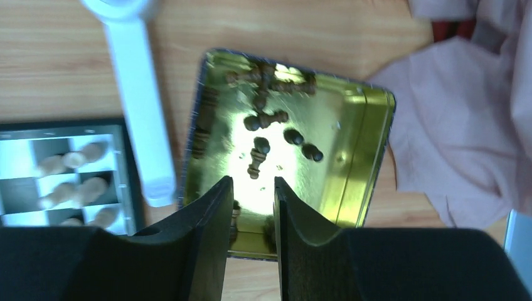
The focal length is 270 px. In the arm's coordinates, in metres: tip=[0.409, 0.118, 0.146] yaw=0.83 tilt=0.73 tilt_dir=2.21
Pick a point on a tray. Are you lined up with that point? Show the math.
Tray: pixel (339, 144)
Going straight down, the gripper lands at: (237, 150)
Error right in the picture ≈ 0.108 m
Error up in the picture ≈ 0.004 m
Picture right, in the arm's axes = (cos(yaw), sin(yaw)) = (cos(0.83), sin(0.83)) = (0.675, 0.738)
Picture up, in the arm's axes = (-sin(yaw), cos(yaw)) = (-0.738, 0.675)
Move = error right × picture right + error up × picture up = 0.108 × (0.675, 0.738) + 0.004 × (-0.738, 0.675) = (0.070, 0.082) m
Goal = tip + move = (0.409, 0.118) + (0.070, 0.082) = (0.479, 0.200) m
Distance to move = √(0.070² + 0.082²) = 0.108 m
Lined up (within 0.02 m)? 0.108 ≥ 0.02, so no
